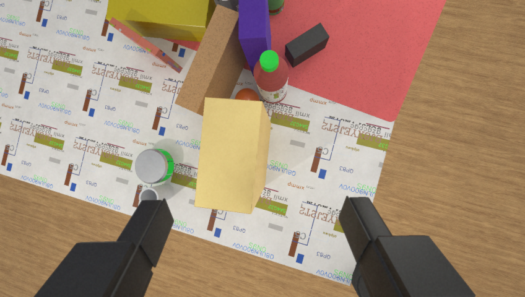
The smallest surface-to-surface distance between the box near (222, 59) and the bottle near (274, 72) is 5.8 cm.
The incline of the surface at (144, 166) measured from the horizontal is 0 degrees.
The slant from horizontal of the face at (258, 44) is 90 degrees.
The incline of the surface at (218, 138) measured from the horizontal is 0 degrees.
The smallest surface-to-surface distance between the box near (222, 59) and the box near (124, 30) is 9.8 cm.
